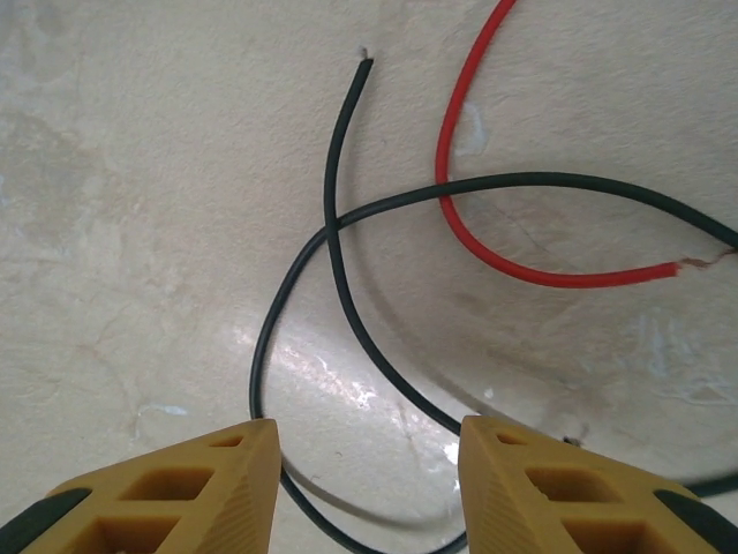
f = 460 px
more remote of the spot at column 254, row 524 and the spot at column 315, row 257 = The spot at column 315, row 257.
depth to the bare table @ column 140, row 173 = 14.7 cm.
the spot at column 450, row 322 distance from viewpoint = 12.4 cm.
